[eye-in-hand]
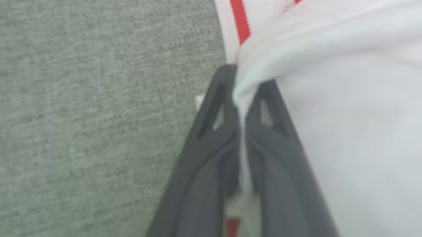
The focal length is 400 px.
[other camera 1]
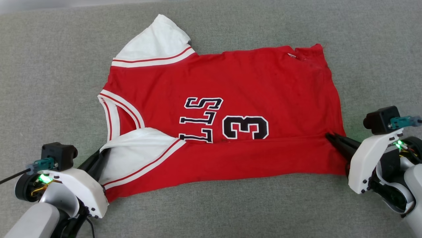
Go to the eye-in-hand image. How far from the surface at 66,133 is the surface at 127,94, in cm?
2

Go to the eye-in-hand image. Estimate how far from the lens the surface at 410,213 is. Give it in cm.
10

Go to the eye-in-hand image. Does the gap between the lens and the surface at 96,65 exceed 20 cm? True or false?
false

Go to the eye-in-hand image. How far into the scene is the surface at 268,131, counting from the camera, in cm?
8

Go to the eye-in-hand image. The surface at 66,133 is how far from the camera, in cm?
11

